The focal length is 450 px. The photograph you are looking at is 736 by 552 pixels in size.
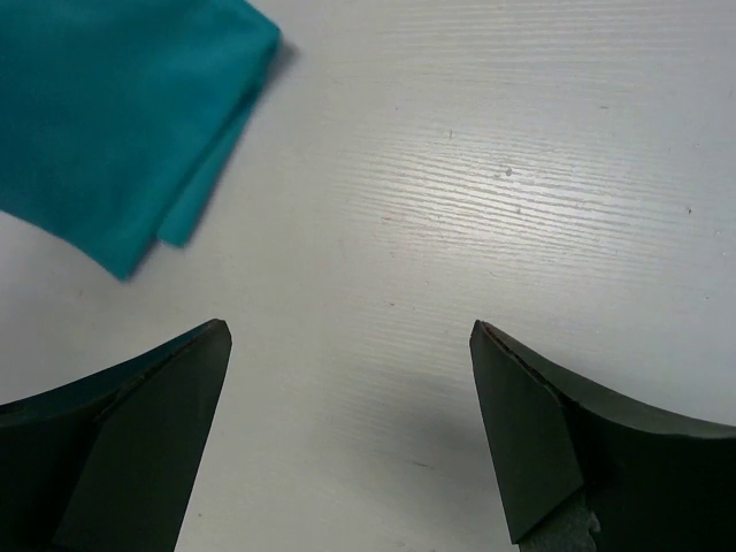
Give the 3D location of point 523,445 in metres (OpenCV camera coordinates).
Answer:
(0.035, 0.037, 0.102)

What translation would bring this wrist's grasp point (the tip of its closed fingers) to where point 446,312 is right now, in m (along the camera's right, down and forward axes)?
(0.052, 0.000, 0.113)

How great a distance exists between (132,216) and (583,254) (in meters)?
0.293

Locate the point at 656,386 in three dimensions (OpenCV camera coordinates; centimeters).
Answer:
(14.6, 5.3, 22.6)

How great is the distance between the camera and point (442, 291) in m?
0.264

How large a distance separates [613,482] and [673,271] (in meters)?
0.200

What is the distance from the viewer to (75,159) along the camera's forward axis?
291mm

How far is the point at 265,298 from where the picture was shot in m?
0.305

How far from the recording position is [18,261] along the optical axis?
392 mm

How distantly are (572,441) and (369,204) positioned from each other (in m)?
0.218

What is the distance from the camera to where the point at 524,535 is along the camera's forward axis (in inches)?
4.00

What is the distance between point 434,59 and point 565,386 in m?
0.234

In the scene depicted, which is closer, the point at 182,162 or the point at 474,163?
the point at 474,163

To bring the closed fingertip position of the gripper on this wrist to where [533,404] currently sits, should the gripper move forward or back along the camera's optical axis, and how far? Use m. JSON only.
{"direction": "back", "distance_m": 0.053}

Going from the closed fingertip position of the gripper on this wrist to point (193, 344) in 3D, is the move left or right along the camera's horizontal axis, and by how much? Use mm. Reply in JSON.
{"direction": "left", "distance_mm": 41}

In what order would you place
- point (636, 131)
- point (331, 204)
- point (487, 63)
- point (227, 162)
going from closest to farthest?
point (636, 131), point (487, 63), point (331, 204), point (227, 162)

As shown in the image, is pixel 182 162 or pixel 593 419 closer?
pixel 593 419

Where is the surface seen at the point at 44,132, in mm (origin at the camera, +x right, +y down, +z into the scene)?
(-205, -95, 281)

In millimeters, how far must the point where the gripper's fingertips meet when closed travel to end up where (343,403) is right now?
147

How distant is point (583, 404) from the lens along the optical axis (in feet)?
0.269

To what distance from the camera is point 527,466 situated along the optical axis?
100mm

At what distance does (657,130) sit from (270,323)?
0.249 metres

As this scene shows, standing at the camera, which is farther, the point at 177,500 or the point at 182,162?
the point at 182,162

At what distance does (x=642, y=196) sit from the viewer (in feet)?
0.751

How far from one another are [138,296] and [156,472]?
0.277 m

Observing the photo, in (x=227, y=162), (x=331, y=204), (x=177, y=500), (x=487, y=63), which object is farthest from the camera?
(x=227, y=162)

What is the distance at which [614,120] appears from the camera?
9.18 inches
